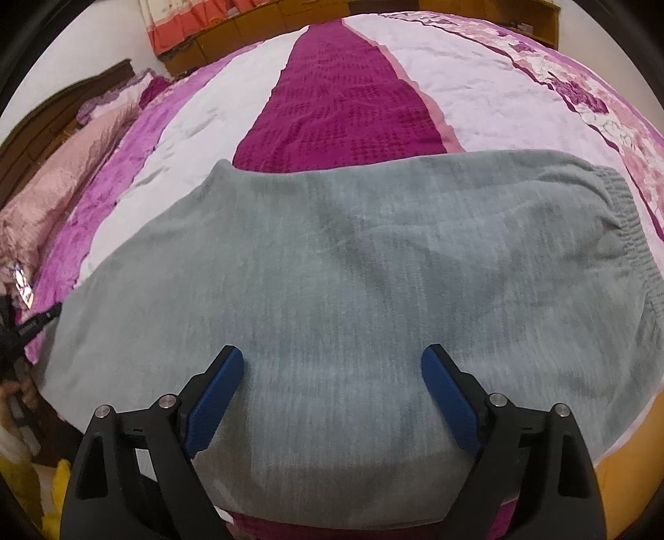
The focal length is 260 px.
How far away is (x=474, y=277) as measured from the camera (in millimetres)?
102

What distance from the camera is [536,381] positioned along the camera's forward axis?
0.242ft

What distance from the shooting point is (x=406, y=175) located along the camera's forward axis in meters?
0.128

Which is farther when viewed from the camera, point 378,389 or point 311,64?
point 311,64

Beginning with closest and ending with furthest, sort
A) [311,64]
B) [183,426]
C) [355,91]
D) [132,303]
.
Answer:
[183,426] < [132,303] < [355,91] < [311,64]

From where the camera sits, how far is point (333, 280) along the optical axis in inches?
4.67

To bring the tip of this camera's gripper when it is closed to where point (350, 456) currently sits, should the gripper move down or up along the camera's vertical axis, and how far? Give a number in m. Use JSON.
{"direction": "down", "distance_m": 0.033}

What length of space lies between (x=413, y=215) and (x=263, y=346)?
0.097 meters

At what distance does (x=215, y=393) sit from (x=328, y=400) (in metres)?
0.045

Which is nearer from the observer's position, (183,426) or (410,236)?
(183,426)

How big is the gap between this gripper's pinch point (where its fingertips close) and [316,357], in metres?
0.026

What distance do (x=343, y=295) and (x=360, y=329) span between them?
0.018 meters

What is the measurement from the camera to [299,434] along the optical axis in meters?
0.090

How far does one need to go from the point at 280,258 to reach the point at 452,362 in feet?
0.313

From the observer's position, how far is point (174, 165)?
264mm

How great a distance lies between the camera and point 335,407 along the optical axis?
3.65 inches

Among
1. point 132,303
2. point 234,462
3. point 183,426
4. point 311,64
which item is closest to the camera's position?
point 183,426

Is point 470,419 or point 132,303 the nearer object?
point 470,419

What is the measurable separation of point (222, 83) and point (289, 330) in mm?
641

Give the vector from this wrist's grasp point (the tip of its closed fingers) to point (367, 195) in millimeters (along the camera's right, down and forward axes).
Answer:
(19, -82, 3)

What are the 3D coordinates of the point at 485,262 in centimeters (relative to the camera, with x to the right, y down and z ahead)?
(7.1, -0.7, 10.2)

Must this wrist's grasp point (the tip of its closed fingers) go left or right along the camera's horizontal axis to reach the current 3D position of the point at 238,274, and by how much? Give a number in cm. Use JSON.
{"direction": "left", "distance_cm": 5.3}

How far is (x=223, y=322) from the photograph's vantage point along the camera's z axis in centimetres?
12.3

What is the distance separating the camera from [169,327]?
0.430 ft

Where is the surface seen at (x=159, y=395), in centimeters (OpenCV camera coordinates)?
(-9.9, 6.7, 11.1)

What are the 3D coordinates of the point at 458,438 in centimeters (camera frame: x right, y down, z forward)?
(4.3, 5.3, 6.5)

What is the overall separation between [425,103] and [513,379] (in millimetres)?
204
